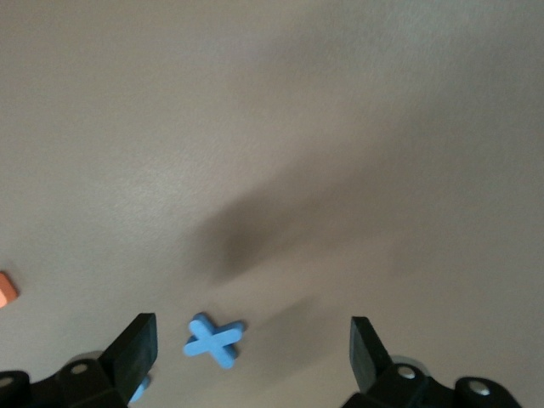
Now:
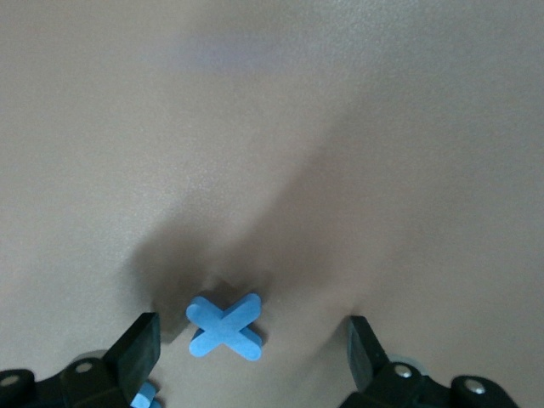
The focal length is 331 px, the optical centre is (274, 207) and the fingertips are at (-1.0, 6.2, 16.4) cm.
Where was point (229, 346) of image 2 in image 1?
[212, 355]
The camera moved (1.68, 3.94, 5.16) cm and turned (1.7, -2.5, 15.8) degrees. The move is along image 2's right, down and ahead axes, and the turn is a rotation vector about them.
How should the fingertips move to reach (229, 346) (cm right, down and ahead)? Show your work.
In image 1: (212, 355)
Lens distortion: small
Without the rotation = (212, 355) rotated by (-1.7, 2.5, -15.8) degrees = (270, 376)
Parallax in x = 270 − 229 = 41 px
Pixels from centre = 270 − 274 = -4 px
Depth = (focal length × move right − pixels from centre × move ahead) / parallax = (331 × 1.68 − (-4) × 5.16) / 41 = (556.08 − (-20.64)) / 41 = 576.72 / 41 = 14.1 cm
Right of the camera = (x − centre x) × depth / focal length = (229 − 274) × 14.1 / 331 = -1.9 cm
Down from the camera = (y − centre y) × depth / focal length = (346 − 207) × 14.1 / 331 = 5.9 cm
Offset = (right, down, depth) − fingertips = (-1.9, 5.9, 14.1) − (-1.0, 6.2, 16.4) = (-0.9, -0.3, -2.3) cm
Would the fingertips close on that exact spot? yes
